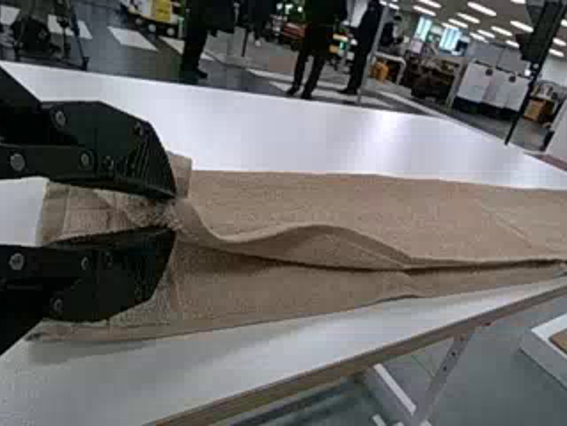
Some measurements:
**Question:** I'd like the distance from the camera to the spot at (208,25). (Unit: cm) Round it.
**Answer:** 446

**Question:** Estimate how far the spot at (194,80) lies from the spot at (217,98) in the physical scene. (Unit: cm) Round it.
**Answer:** 434

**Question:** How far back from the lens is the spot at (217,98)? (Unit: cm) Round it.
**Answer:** 65

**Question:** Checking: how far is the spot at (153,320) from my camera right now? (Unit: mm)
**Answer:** 198

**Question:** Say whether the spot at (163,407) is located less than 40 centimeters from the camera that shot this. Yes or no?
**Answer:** Yes.

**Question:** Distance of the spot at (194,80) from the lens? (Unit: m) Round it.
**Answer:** 4.65

